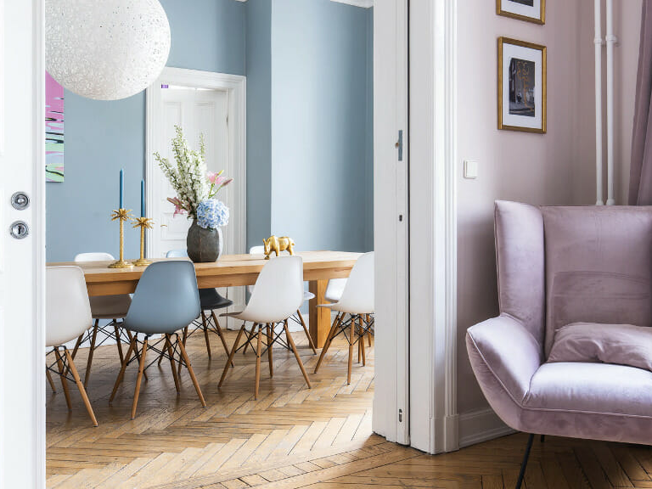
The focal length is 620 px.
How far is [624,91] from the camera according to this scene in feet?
9.57

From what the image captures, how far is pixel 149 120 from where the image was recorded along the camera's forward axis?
513 cm

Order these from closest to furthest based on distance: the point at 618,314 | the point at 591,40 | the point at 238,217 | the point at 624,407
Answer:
the point at 624,407
the point at 618,314
the point at 591,40
the point at 238,217

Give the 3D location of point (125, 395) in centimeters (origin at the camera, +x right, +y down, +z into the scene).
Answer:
(-108, 82, 339)

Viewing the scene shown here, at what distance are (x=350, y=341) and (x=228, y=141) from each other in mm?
2720

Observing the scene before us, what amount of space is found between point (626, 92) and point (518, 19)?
667 mm

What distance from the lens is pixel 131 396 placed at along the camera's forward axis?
3374 mm

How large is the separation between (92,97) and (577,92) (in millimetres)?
2647

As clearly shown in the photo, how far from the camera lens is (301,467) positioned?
236cm

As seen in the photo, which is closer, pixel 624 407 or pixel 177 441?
pixel 624 407

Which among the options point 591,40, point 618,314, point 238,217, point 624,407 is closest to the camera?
point 624,407

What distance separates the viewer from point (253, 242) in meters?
5.57

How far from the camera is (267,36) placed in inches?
206

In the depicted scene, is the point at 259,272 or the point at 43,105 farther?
the point at 259,272

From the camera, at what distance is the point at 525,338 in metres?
2.29

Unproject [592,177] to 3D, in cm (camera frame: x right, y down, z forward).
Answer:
(133, -34, 302)

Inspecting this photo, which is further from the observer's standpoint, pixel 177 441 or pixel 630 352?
pixel 177 441

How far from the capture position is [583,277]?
2.46 meters

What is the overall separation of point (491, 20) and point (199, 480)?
86.5 inches

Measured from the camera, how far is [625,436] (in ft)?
6.07

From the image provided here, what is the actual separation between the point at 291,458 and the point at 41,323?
3.65ft

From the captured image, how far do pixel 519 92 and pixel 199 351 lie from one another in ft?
9.50

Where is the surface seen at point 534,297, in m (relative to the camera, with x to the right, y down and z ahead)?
(0.84, 0.22, 2.46)
